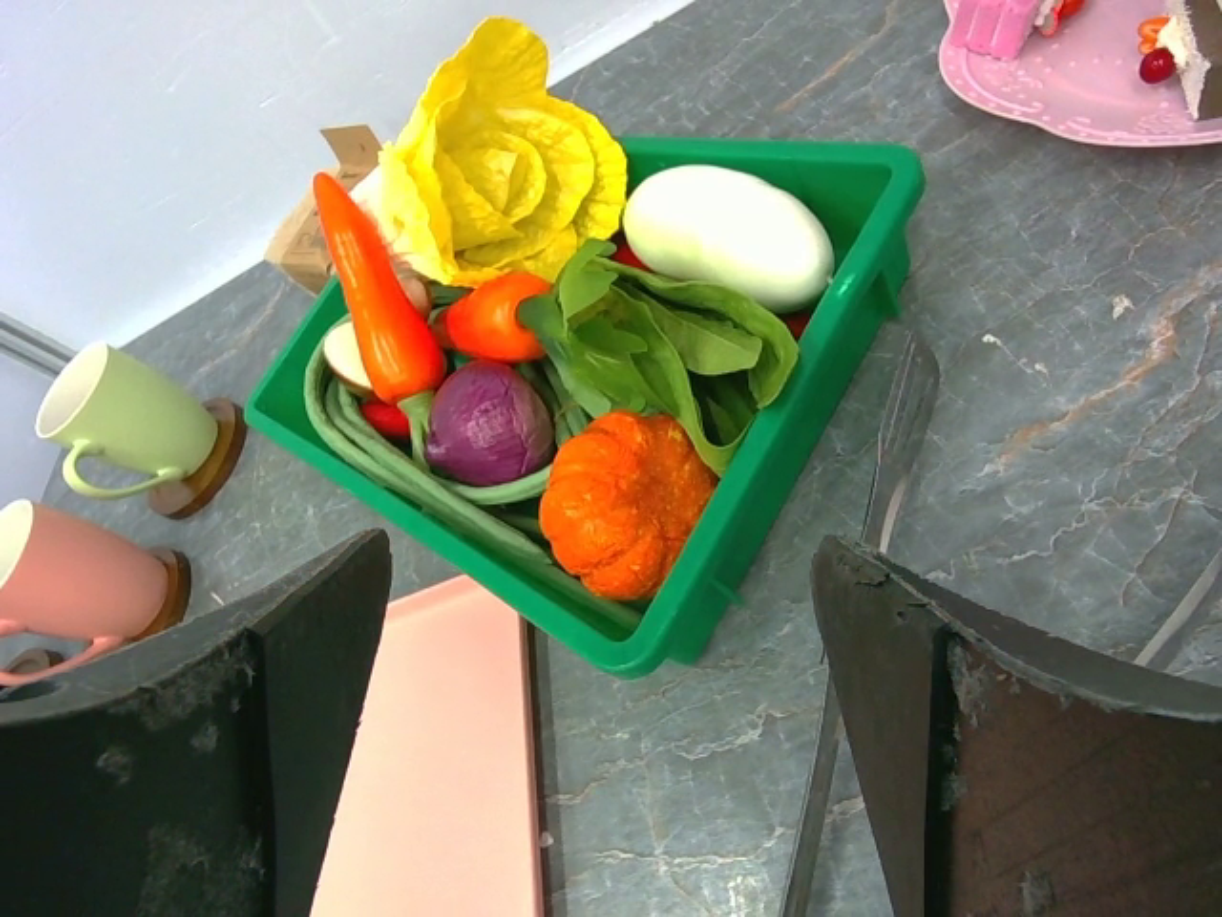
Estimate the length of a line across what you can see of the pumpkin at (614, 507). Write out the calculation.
True size ≈ 7.5 cm
Opposite edges: (578, 576), (665, 415)
Size in the image = sqrt((665 - 578)^2 + (576 - 415)^2) = 183 px
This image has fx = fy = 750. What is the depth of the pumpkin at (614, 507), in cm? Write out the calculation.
Depth = focal length * true size / size in the image = 750 * 7.5 / 183 = 30.7 cm
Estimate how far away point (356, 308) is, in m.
0.425
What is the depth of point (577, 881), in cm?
30.7
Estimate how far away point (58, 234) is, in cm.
76.2
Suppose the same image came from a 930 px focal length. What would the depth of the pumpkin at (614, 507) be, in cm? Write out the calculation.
Depth = focal length * true size / size in the image = 930 * 7.5 / 183 = 38.1 cm
